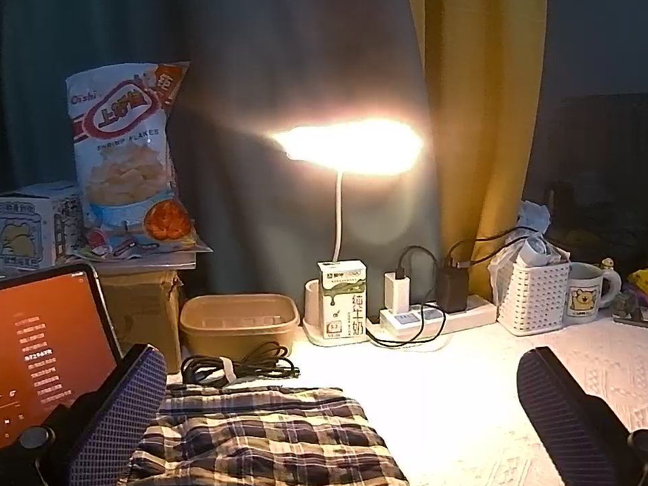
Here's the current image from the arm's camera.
Where in the image do you see a desk lamp, and how far from the camera (in inches)? If something is missing from the image, reply 'None'.
(353,142), 19.5 inches
power strip visible?
Yes.
Does this frame include the lit tablet?
Yes.
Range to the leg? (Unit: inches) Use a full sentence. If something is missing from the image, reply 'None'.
None
Where in the image do you see the brown tub, and how far from the camera (in inches)? If something is missing from the image, reply 'None'.
(241,322), 21.2 inches
